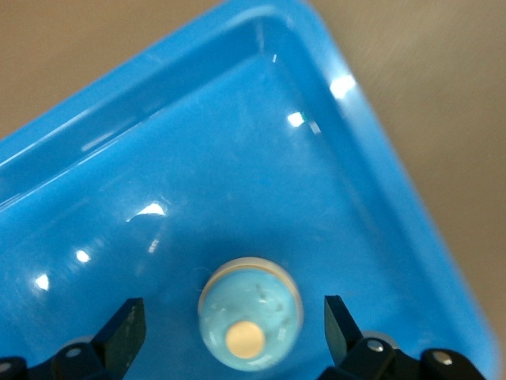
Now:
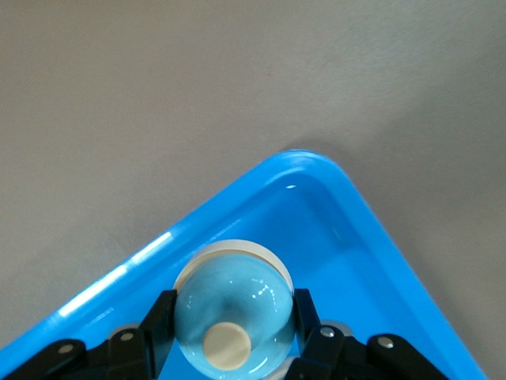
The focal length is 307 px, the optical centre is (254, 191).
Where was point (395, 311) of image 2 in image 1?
[367, 214]
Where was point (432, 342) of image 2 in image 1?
[404, 242]
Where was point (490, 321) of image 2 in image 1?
[473, 243]
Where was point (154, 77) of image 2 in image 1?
out of view
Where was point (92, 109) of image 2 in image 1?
out of view
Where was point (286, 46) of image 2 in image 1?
out of view
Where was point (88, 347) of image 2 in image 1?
on the gripper
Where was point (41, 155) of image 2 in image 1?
out of view
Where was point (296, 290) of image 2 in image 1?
on the gripper
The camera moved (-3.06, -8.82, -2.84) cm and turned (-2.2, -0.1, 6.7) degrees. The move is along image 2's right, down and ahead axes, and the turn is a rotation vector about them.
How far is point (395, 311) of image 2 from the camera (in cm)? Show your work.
Match in image 1: (367, 214)
Lens distortion: small
Without the rotation = (367, 214) rotated by (2.2, 0.1, -6.7) degrees = (369, 189)
Parallax in y = 189 - 311 = -122 px
Pixels from centre = 189 - 191 = -2 px
Depth = (focal length * move down - pixels from centre * move ahead) / parallax = (307 * (-8.82) - (-2) * (-2.84)) / (-122) = (-2707.74 - 5.68) / (-122) = -2713.42 / (-122) = 22.2 cm
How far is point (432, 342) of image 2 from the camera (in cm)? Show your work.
Match in image 1: (404, 242)
Lens distortion: small
Without the rotation = (404, 242) rotated by (2.2, 0.1, -6.7) degrees = (408, 212)
Parallax in y = 212 - 342 = -130 px
Pixels from centre = 212 - 191 = 21 px
Depth = (focal length * move down - pixels from centre * move ahead) / parallax = (307 * (-8.82) - 21 * (-2.84)) / (-130) = (-2707.74 - (-59.64)) / (-130) = -2648.1 / (-130) = 20.4 cm
